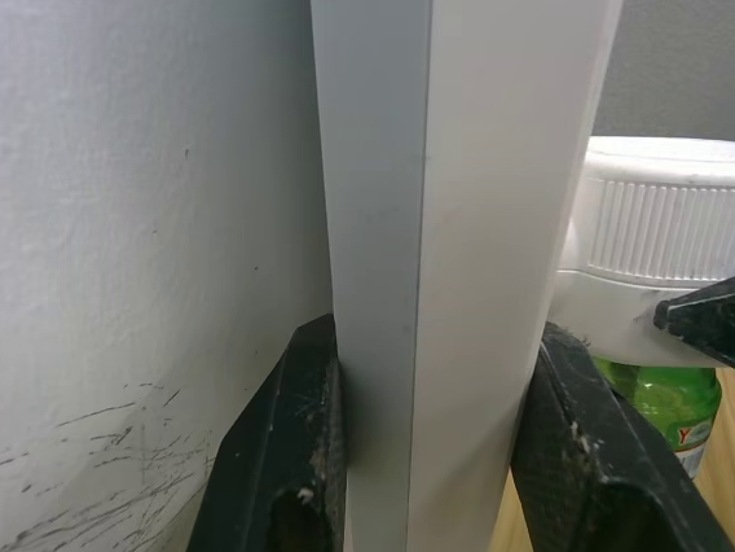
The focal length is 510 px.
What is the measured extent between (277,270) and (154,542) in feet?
0.19

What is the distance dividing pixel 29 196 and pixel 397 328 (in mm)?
49

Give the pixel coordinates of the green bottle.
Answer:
[664,401]

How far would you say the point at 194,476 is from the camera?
10.2cm

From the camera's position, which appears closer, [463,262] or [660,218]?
[463,262]

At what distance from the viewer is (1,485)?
2.72 inches

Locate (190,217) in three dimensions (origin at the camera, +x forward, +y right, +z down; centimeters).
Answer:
(8.6, -3.0, -1.0)

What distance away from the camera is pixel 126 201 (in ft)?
0.25

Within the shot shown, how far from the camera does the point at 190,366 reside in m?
0.09

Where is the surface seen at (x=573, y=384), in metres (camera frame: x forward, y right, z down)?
(0.068, 0.028, 0.015)

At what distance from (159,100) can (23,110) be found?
0.063 feet

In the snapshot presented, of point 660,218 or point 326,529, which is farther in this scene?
point 660,218

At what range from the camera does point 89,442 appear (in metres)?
0.08

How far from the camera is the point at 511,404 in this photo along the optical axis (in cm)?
7.2

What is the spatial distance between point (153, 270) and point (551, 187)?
61 millimetres

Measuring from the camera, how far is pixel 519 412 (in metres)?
0.07

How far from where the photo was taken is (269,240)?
10.3 centimetres
